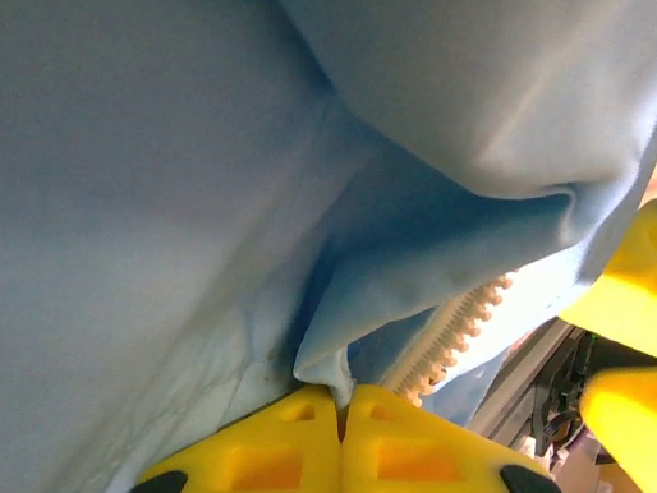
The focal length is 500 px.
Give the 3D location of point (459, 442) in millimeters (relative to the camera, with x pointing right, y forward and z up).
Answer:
(18, 71, -27)

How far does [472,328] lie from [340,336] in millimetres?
29

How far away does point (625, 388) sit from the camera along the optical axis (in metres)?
0.10

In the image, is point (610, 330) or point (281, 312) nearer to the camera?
point (281, 312)

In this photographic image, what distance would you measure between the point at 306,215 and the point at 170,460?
41 millimetres

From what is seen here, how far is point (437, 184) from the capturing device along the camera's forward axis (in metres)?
0.09

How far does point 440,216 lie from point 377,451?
0.129ft

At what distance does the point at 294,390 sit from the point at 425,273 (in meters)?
0.03

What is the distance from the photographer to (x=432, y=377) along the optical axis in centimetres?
10.2

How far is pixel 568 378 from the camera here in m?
0.41

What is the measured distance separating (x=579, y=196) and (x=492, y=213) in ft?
0.05

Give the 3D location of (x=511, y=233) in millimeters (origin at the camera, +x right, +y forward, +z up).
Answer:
(30, 83, 2)

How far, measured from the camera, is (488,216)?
84 millimetres

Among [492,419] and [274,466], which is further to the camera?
[492,419]

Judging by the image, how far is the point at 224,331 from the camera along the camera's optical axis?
0.08 m

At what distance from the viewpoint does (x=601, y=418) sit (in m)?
0.10

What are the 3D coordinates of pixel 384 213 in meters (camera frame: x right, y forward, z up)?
(0.010, 0.090, 0.006)

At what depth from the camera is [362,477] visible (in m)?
0.06

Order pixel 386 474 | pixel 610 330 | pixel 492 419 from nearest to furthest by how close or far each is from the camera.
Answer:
pixel 386 474 → pixel 610 330 → pixel 492 419

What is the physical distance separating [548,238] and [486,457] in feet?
0.12

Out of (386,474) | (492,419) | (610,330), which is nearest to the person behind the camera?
(386,474)

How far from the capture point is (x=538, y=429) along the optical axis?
39.2 cm

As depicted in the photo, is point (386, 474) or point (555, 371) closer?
point (386, 474)
